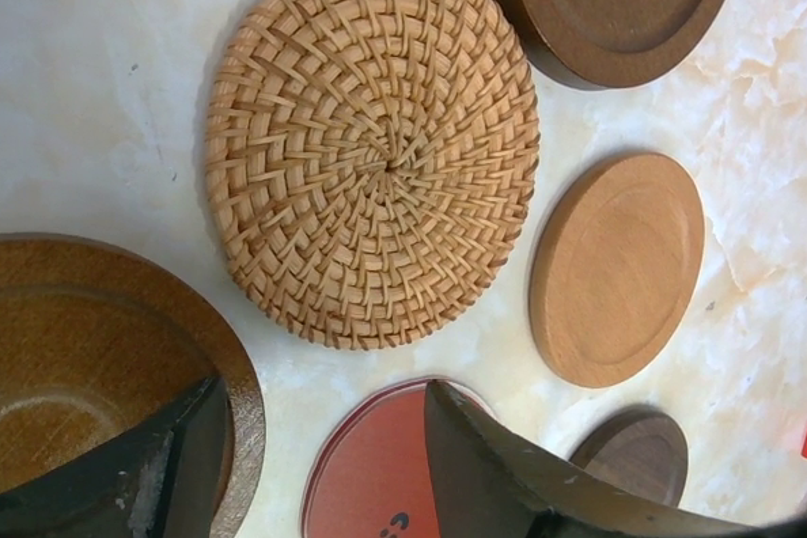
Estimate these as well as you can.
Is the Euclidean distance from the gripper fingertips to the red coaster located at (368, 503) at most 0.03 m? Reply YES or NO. NO
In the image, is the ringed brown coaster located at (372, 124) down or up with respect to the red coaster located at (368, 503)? Up
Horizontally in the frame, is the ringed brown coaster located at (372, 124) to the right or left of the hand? Right
